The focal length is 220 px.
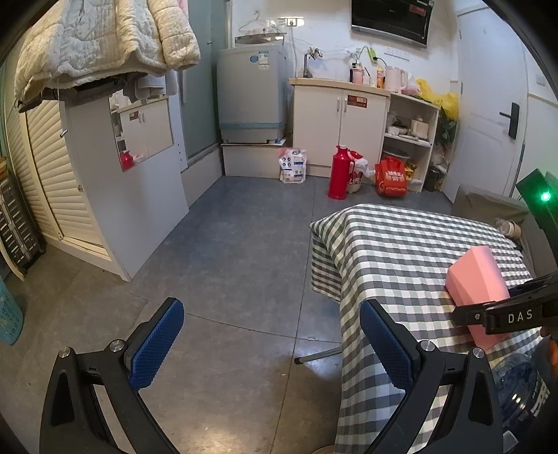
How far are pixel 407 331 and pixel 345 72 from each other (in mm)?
2070

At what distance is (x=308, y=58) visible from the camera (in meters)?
1.347

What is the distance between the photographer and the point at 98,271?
85.6 cm

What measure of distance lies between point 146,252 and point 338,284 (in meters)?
0.914

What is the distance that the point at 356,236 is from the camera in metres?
0.250

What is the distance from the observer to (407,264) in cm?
21.0

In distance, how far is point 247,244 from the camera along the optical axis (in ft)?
3.380

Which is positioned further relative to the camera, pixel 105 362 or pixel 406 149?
pixel 406 149

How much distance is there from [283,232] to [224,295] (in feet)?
1.538

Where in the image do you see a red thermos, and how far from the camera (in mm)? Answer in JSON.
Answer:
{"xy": [338, 173], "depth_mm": 1286}

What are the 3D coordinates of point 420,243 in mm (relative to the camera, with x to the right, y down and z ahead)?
(199, 6, 237)

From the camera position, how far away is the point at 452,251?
222 mm

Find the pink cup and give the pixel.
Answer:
[478, 279]

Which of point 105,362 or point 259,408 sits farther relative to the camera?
point 259,408

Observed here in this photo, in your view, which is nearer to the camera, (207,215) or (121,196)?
(121,196)

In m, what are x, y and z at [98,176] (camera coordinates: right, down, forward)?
(-0.638, -0.233, 0.583)

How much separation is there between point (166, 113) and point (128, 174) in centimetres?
42.1

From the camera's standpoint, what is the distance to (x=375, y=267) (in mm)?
209

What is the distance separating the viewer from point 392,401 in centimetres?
10.0
